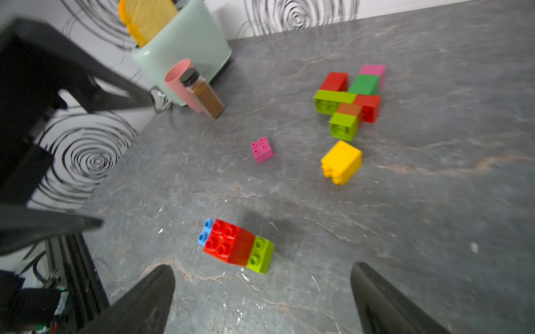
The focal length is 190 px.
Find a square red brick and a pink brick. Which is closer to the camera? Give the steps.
Square red brick: at (222, 239), depth: about 18.2 cm
Pink brick: at (262, 149), depth: about 32.1 cm
Comparison: 18.2 < 32.1
Answer: square red brick
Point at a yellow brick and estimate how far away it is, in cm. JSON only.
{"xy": [340, 162], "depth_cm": 23.8}
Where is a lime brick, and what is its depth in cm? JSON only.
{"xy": [260, 254], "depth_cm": 19.9}
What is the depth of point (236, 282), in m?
0.254
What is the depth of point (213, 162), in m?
0.391
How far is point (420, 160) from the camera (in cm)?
23.0
